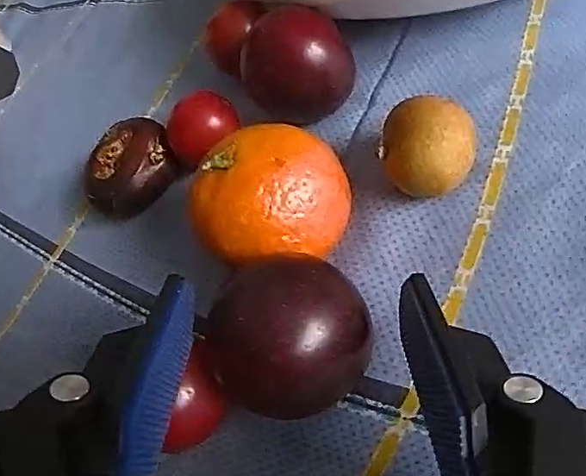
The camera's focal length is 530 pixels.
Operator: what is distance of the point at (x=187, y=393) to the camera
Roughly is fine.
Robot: It's about 5 in away.
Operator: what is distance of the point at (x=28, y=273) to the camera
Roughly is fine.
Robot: It's about 8 in away.
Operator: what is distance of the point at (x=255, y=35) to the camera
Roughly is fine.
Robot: It's about 7 in away.
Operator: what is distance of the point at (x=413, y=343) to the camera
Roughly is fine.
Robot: It's about 4 in away.
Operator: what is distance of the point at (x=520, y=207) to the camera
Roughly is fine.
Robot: It's about 5 in away.
